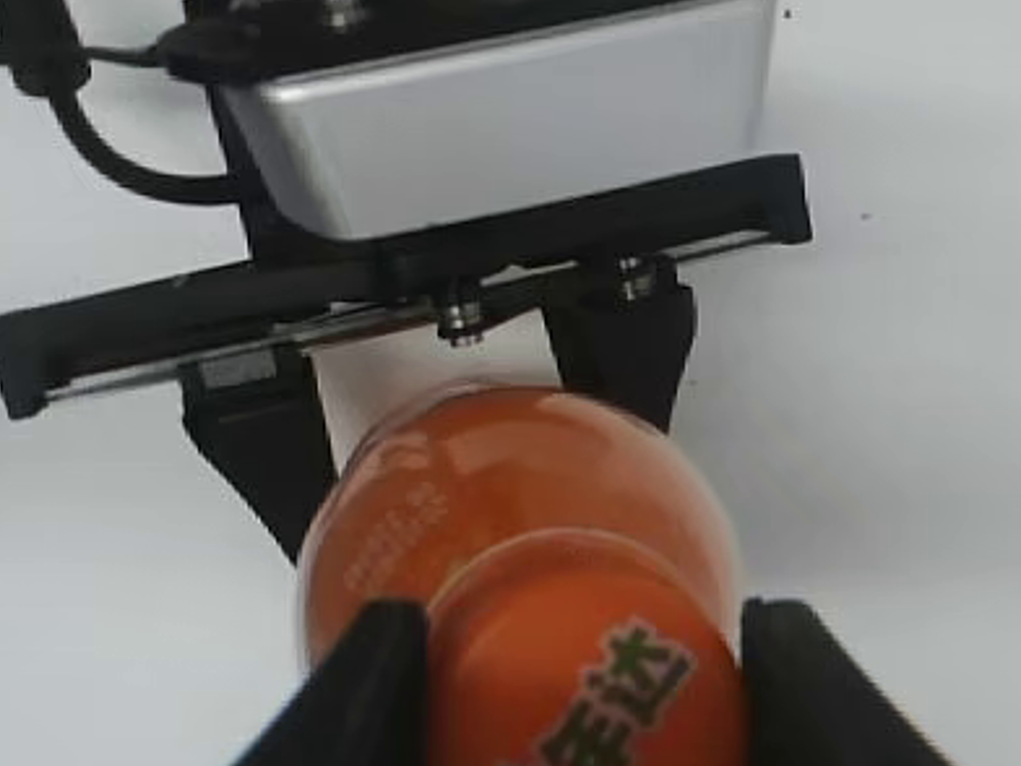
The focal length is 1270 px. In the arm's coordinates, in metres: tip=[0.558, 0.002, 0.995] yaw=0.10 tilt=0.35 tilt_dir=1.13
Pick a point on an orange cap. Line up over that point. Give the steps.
Orange cap: at (589, 717)
Spot straight below the gripper: (587, 701)
Gap right in the picture ≈ -0.003 m
Gap up in the picture ≈ 0.004 m
Picture right, in the arm's axes = (cos(yaw), sin(yaw)) = (cos(0.10), sin(0.10)) = (0.995, 0.100)
Picture up, in the arm's axes = (-sin(yaw), cos(yaw)) = (-0.100, 0.995)
Move = gap right × picture right + gap up × picture up = -0.003 × (0.995, 0.100) + 0.004 × (-0.100, 0.995) = (-0.003, 0.004) m
New position = tip + move = (0.558, 0.002) + (-0.003, 0.004) = (0.555, 0.006) m
Length of the move = √((-0.003)² + 0.004²) = 0.005 m
Lined up before moving (within 0.02 m)? 0.005 < 0.02, so yes
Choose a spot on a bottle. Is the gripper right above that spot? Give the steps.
Bottle: at (561, 545)
Spot straight below the gripper: (587, 701)
Gap right in the picture ≈ -0.003 m
Gap up in the picture ≈ 0.016 m
Picture right, in the arm's axes = (cos(yaw), sin(yaw)) = (cos(0.10), sin(0.10)) = (0.995, 0.100)
Picture up, in the arm's axes = (-sin(yaw), cos(yaw)) = (-0.100, 0.995)
Move = gap right × picture right + gap up × picture up = -0.003 × (0.995, 0.100) + 0.016 × (-0.100, 0.995) = (-0.005, 0.016) m
New position = tip + move = (0.558, 0.002) + (-0.005, 0.016) = (0.553, 0.018) m
Length of the move = √((-0.005)² + 0.016²) = 0.017 m
Lined up (within 0.02 m)? 0.017 < 0.02, so yes
